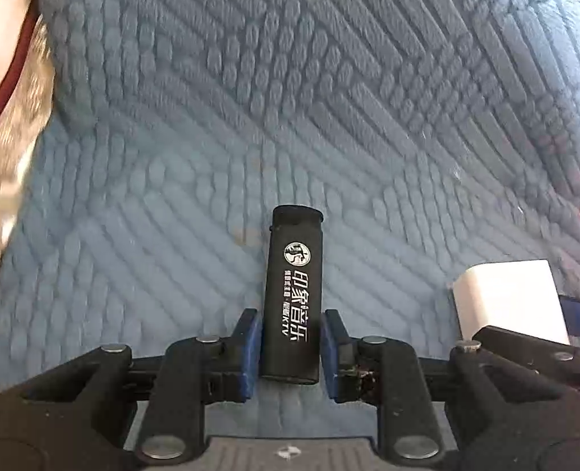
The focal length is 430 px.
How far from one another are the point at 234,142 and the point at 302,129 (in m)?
0.035

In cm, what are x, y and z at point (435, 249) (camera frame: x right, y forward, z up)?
(7.5, 21.4, -0.8)

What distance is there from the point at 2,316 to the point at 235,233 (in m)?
0.111

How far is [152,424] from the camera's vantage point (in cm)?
6.6

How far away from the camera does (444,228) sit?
0.732 feet

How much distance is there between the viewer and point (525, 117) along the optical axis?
0.209 m

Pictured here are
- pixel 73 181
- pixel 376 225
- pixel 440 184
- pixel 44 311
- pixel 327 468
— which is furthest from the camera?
pixel 440 184

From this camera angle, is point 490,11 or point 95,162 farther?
point 95,162

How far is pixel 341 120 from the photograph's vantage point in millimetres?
213

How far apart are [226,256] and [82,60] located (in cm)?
11.0

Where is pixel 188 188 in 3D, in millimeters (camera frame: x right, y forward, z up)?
(-47, 195, 22)

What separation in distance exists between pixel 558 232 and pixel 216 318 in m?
0.214

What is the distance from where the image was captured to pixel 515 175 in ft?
0.789

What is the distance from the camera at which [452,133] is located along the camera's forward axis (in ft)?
0.733

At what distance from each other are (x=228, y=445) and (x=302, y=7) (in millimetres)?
161

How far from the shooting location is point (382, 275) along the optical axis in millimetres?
200

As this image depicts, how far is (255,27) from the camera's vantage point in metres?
0.166

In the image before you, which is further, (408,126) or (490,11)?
(408,126)

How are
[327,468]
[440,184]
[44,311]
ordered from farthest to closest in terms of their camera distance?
[440,184] → [44,311] → [327,468]

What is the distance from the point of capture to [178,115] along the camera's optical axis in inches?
7.98

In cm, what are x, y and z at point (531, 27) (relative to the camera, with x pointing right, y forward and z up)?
(11.4, 16.1, 9.7)

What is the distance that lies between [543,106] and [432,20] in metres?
0.089

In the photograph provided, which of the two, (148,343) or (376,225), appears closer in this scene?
(148,343)
